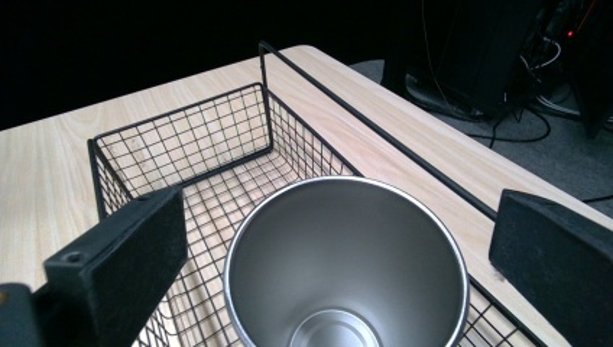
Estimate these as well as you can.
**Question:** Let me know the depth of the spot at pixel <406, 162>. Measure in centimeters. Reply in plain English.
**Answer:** About 31.7 centimetres.

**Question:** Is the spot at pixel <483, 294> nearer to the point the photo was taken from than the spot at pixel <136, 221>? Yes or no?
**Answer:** No

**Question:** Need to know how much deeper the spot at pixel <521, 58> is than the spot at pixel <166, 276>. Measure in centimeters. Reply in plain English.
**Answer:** Roughly 123.1 centimetres farther from the camera.

